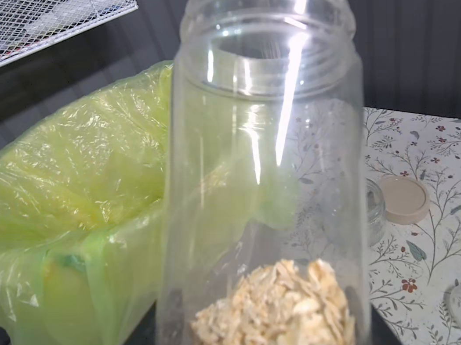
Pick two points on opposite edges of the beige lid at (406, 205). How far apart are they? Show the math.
True span ≈ 7.9 cm
Opposite edges: (402, 176), (410, 224)
Span in pixels = √((410 - 402)² + (224 - 176)²) = 49 px
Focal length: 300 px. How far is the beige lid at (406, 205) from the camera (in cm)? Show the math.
Distance = focal length × true span / span in pixels = 300 × 7.9 / 49 = 48.4 cm
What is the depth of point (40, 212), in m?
0.276
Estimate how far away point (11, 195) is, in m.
0.262
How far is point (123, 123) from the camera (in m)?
0.366
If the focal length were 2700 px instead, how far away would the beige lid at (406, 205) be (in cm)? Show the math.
Distance = focal length × true span / span in pixels = 2700 × 7.9 / 49 = 435.3 cm
